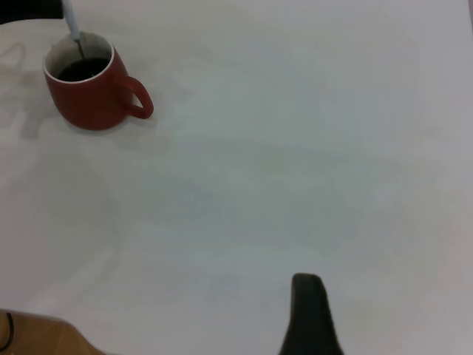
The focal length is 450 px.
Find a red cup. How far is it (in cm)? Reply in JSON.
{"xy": [96, 103], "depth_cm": 52.0}
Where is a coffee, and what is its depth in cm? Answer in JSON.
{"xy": [81, 70], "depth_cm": 55.1}
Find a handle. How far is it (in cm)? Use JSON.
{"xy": [127, 83], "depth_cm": 52.0}
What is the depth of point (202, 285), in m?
0.470
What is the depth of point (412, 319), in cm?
45.5
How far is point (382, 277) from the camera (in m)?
0.476
